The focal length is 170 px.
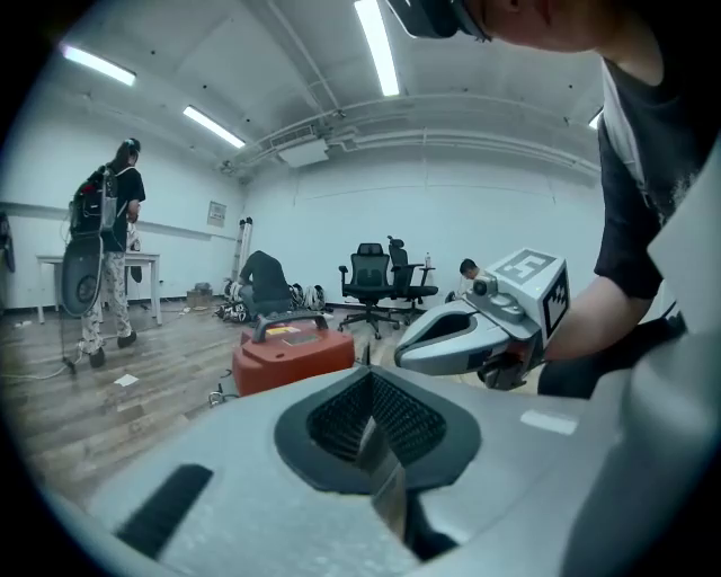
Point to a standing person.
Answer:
[106,260]

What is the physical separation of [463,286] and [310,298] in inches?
98.35

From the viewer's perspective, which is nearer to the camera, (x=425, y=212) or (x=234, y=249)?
(x=425, y=212)

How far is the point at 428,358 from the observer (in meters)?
0.137

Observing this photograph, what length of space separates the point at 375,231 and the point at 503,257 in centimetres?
215.1

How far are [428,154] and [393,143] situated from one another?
0.736 m

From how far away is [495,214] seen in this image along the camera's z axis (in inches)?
90.14

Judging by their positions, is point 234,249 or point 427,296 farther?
point 234,249

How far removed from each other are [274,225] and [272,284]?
7.879ft

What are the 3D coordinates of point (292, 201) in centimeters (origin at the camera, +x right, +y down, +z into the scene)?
(-161.0, -183.2, 328.6)

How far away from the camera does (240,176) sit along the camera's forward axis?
3334 millimetres

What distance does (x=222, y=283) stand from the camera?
344.9 cm

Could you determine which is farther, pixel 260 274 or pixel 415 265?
pixel 415 265

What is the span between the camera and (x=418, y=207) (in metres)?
2.625

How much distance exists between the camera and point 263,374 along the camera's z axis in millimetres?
199

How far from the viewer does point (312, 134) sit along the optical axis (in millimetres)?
2209

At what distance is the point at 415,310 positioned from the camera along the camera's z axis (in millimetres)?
2386

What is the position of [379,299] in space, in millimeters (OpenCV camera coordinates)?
(123, 135, 1677)
